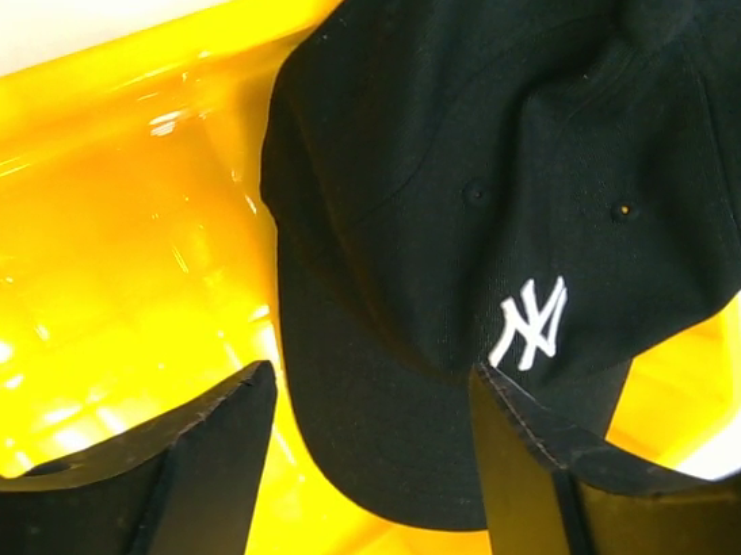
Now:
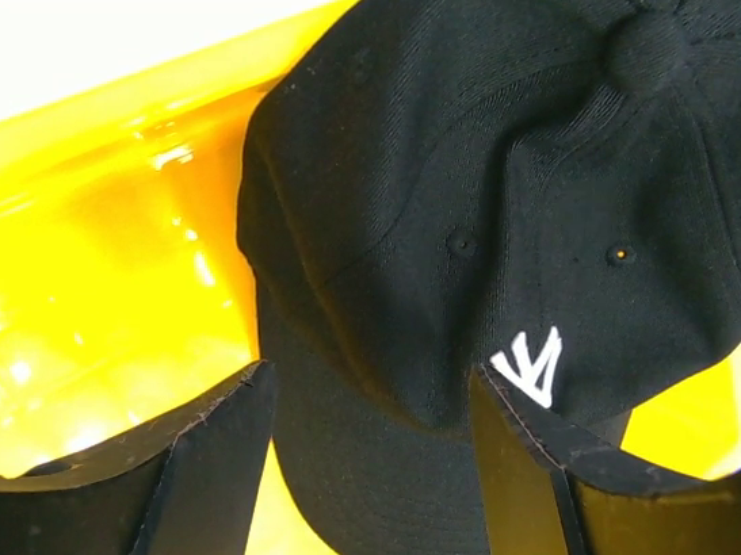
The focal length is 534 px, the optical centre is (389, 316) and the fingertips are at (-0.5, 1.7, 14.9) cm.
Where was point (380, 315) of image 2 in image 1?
[399, 259]
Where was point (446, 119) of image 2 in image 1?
[468, 71]
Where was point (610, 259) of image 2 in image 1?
[614, 214]
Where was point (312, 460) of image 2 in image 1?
[326, 407]
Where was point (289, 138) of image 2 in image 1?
[319, 87]
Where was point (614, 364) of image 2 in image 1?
[615, 316]
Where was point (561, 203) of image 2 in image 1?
[571, 157]
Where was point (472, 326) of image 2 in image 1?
[484, 273]
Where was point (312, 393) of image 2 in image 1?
[328, 341]
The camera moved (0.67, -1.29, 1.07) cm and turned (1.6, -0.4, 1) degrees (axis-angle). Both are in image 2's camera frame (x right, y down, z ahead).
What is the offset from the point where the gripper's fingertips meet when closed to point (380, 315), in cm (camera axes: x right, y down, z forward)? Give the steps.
In image 1: (399, 259)
Lens distortion: small
Without the rotation = (399, 259) rotated by (-1.6, 0.4, -1) degrees = (402, 274)
Disparity in y = 274 - 315 = -41 px
Pixels from centre = 274 - 316 = -42 px
Depth = (focal length · move down - pixels from centre · move ahead) / disparity = (534 · (-1.29) - (-42) · 1.07) / (-41) = (-688.86 - (-44.94)) / (-41) = -643.92 / (-41) = 15.7 cm
Right of the camera = (x - centre x) · depth / focal length = (380 - 389) · 15.7 / 534 = -0.3 cm
Down from the camera = (y - centre y) · depth / focal length = (315 - 316) · 15.7 / 534 = 0.0 cm
Offset = (right, down, depth) - fingertips = (-0.3, 0.0, 15.7) - (-0.5, 1.7, 14.9) = (0.2, -1.7, 0.8) cm
Between the fingers? no
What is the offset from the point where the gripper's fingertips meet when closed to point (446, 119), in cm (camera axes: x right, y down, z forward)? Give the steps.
In image 1: (468, 71)
Lens distortion: small
Without the rotation = (468, 71) rotated by (-1.6, 0.4, -1) degrees = (467, 87)
Disparity in y = 87 - 119 = -32 px
Pixels from centre = 87 - 316 = -229 px
Depth = (focal length · move down - pixels from centre · move ahead) / disparity = (534 · (-1.29) - (-229) · 1.07) / (-32) = (-688.86 - (-245.03)) / (-32) = -443.83 / (-32) = 13.9 cm
Right of the camera = (x - centre x) · depth / focal length = (446 - 389) · 13.9 / 534 = 1.5 cm
Down from the camera = (y - centre y) · depth / focal length = (119 - 316) · 13.9 / 534 = -5.1 cm
Offset = (right, down, depth) - fingertips = (1.5, -5.1, 13.9) - (-0.5, 1.7, 14.9) = (2.0, -6.8, -1.0) cm
Between the fingers? no
